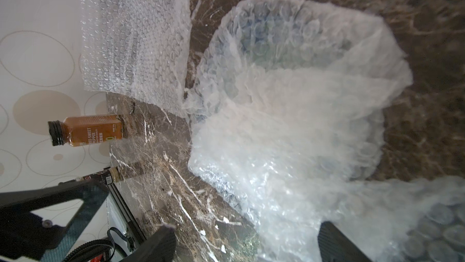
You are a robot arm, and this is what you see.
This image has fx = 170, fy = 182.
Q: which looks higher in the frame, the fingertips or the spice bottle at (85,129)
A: the spice bottle at (85,129)
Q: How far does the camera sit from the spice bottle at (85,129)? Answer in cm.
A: ~32.9 centimetres
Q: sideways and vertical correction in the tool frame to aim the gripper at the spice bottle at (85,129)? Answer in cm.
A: 30.8 centimetres to the left, then 5.3 centimetres down
